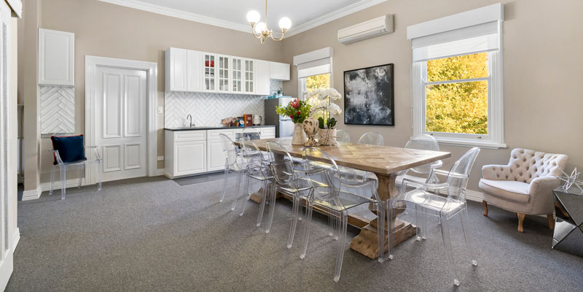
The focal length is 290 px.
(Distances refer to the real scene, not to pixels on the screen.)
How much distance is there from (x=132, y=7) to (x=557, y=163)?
20.8 feet

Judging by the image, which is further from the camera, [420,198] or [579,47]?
[579,47]

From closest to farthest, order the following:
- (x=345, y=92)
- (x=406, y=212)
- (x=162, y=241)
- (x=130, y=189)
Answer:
(x=162, y=241) → (x=406, y=212) → (x=130, y=189) → (x=345, y=92)

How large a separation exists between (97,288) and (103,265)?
0.34 metres

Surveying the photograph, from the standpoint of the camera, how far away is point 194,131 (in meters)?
5.34

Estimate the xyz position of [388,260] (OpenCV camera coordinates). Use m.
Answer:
(0.76, 0.90, 2.30)

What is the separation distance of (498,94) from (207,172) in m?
4.77

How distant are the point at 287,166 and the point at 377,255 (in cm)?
111

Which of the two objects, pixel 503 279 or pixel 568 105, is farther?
pixel 568 105

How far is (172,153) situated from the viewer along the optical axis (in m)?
5.20

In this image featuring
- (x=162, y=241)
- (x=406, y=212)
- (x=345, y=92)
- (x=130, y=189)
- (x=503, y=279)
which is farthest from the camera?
(x=345, y=92)

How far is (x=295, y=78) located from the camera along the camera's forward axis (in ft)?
21.9

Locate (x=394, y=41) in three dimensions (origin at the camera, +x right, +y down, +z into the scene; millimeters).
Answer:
(1629, -1640, 4645)

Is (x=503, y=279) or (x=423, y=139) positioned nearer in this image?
(x=503, y=279)

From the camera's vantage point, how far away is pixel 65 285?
1965 millimetres

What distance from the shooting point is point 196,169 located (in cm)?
541

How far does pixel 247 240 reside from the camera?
2.68m

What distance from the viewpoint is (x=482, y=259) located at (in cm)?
231

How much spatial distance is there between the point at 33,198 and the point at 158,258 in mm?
2899

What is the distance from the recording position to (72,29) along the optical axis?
4.57 metres

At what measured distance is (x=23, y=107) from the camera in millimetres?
4406

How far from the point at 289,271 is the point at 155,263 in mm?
1044

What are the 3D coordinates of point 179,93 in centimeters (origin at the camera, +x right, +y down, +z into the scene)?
(-214, -100, 563)
